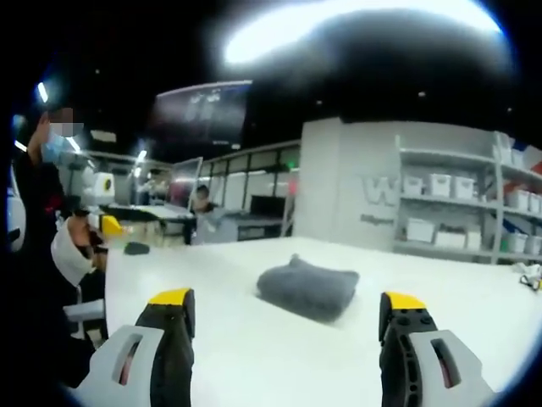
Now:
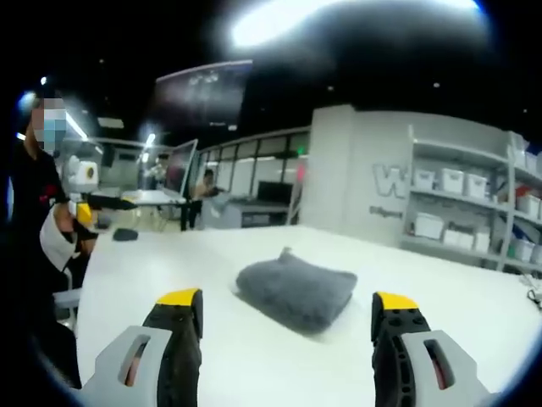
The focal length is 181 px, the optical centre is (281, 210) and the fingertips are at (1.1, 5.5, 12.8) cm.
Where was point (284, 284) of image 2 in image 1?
[298, 283]
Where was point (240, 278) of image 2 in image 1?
[260, 282]
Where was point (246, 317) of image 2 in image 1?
[268, 314]
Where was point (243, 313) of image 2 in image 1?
[265, 311]
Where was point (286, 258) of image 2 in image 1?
[296, 262]
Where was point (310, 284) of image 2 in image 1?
[320, 282]
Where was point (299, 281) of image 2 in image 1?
[310, 280]
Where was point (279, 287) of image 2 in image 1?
[295, 286]
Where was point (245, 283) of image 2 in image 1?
[264, 285]
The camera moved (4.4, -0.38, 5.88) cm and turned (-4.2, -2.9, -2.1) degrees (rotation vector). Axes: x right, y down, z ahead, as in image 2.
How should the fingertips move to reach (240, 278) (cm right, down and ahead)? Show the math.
Same point in image 1: (260, 282)
Lens distortion: too large to triangulate
Estimated depth ≈ 31.5 cm
Right of the camera ≈ -7.7 cm
Down from the camera ≈ 12.6 cm
From the fingertips = (right, down, depth) − fingertips = (-7.7, 12.6, 31.5) − (1.1, 5.5, 12.8) = (-8.8, 7.1, 18.7) cm
Would the fingertips close on that exact spot? no
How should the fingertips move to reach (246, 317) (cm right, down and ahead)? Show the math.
Same point in image 1: (268, 314)
Lens distortion: too large to triangulate
Estimated depth ≈ 26.0 cm
Right of the camera ≈ -5.7 cm
Down from the camera ≈ 17.8 cm
From the fingertips = (right, down, depth) − fingertips = (-5.7, 17.8, 26.0) − (1.1, 5.5, 12.8) = (-6.8, 12.3, 13.2) cm
Would the fingertips close on that exact spot? no
